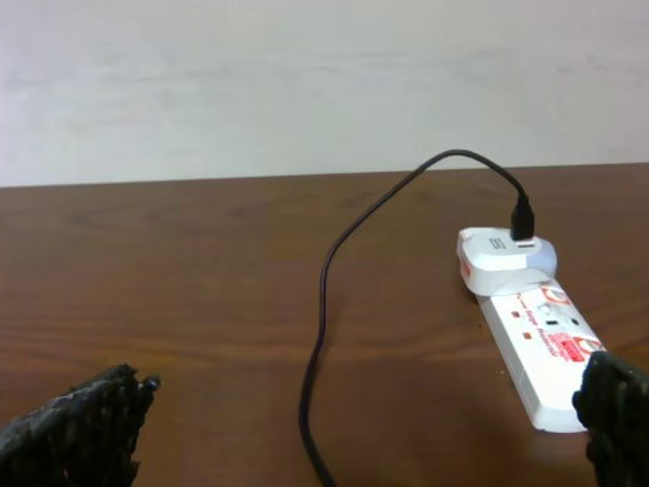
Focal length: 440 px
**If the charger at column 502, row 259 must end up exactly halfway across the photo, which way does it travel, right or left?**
left

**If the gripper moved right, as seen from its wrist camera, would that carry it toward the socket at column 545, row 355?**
yes

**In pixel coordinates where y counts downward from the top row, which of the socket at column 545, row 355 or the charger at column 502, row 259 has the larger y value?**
the socket

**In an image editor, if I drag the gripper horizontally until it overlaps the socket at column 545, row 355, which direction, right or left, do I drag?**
right

